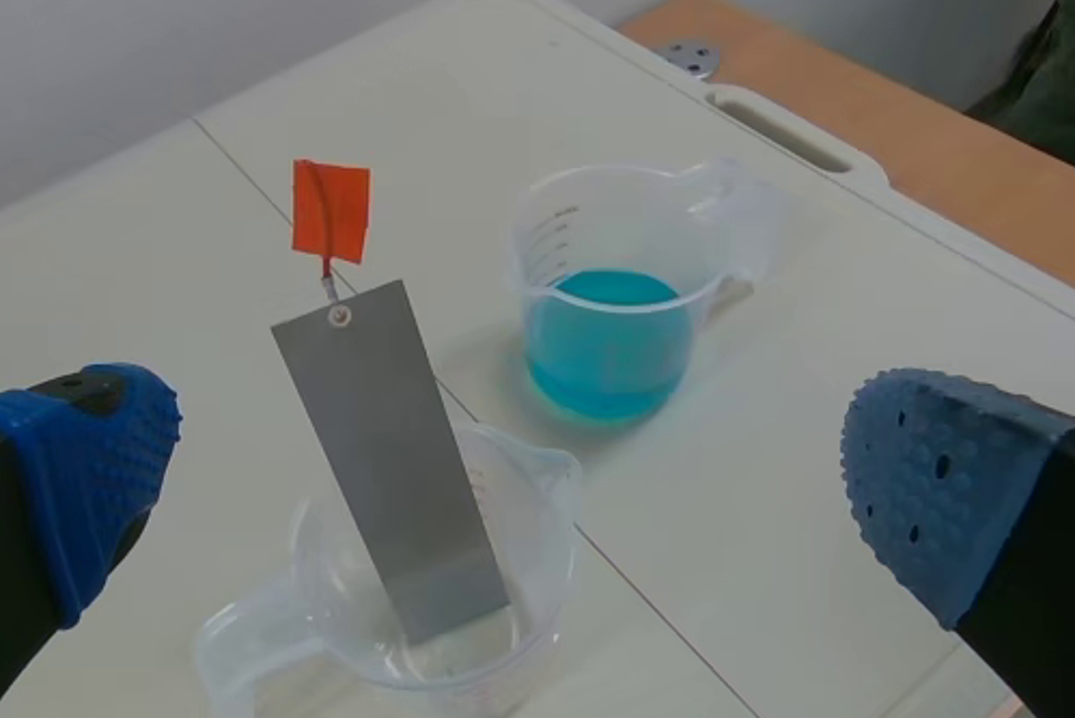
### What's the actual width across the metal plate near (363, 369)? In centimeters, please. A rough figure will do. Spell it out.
Four centimetres

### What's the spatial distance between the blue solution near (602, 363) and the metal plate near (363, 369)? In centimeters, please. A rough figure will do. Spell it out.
Thirteen centimetres

